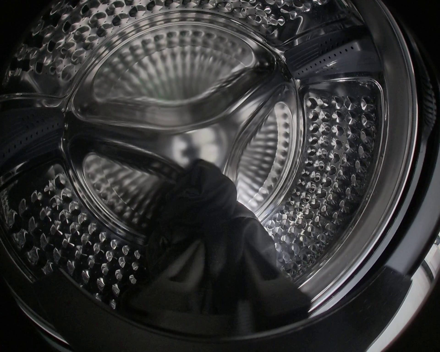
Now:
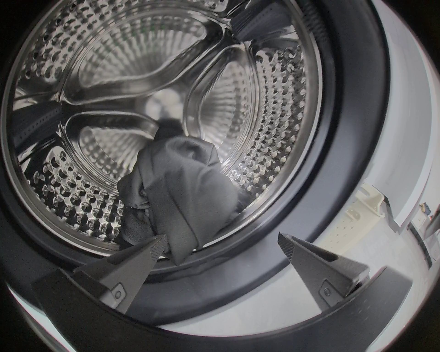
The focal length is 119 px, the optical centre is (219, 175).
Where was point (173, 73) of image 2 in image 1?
[215, 106]
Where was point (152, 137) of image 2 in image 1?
[175, 186]
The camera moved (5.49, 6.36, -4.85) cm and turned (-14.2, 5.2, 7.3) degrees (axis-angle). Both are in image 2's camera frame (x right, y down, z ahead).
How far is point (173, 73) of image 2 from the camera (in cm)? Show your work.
Same point in image 1: (215, 106)
Lens distortion: too large to triangulate
Depth: about 17.5 cm
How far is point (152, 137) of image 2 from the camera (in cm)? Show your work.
Same point in image 1: (175, 186)
Lens distortion: too large to triangulate
Depth: about 22.4 cm
